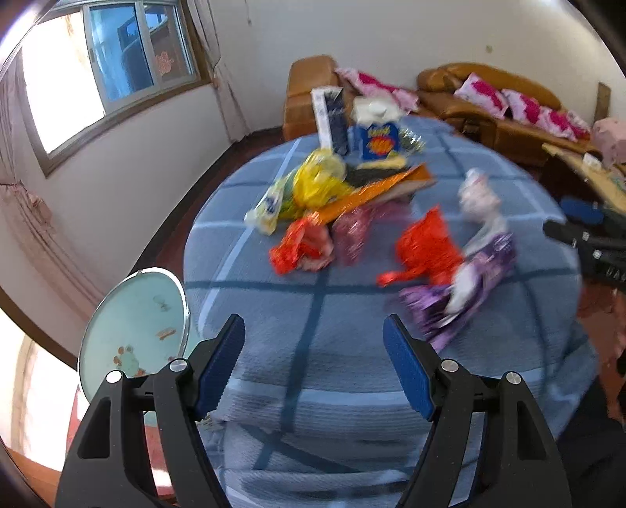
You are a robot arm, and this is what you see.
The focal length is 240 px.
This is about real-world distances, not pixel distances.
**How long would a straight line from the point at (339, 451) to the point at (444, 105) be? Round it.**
About 205 centimetres

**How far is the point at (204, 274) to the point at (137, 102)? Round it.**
About 165 centimetres

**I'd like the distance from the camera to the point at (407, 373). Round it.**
About 8 centimetres

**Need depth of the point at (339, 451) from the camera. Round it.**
About 13 centimetres

